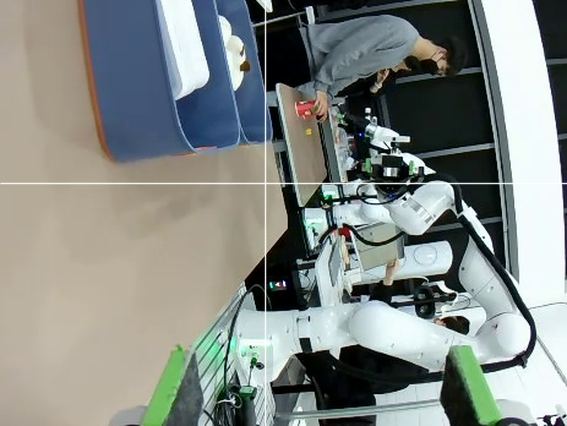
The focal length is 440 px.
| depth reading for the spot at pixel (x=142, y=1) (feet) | 1.3 |
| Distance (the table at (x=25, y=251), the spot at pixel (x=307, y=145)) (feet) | 7.0 |
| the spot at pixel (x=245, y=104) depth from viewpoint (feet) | 2.6 |
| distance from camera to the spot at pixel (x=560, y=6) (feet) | 11.0 |
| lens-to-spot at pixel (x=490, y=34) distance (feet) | 11.9 |
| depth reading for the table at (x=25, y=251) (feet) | 1.0 |
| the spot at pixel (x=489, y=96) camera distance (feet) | 12.7 |
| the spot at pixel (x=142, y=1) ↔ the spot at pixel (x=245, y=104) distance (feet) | 1.3 |
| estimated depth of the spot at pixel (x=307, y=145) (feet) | 7.8 |
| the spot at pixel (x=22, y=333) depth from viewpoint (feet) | 0.9 |
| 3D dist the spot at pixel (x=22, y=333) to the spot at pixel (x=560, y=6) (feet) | 15.3 |
